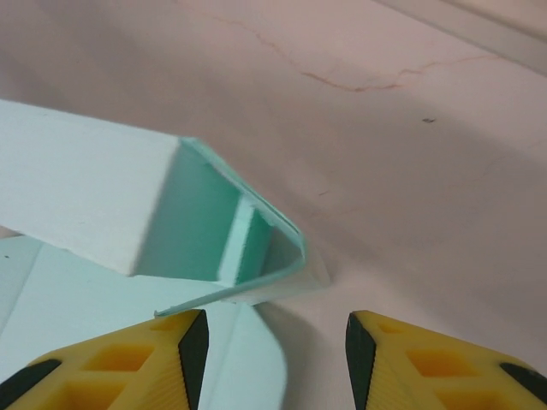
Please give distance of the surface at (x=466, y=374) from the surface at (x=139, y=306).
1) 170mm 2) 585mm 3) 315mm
1) 170mm

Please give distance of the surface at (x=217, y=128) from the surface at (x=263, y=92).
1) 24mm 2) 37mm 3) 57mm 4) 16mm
2) 37mm

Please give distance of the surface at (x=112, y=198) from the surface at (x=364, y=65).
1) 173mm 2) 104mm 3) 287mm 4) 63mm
1) 173mm

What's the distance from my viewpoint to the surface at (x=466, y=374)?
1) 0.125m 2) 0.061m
2) 0.061m

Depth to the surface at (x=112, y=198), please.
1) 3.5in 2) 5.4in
1) 3.5in

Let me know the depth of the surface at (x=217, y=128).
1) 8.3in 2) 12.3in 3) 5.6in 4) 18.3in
1) 8.3in

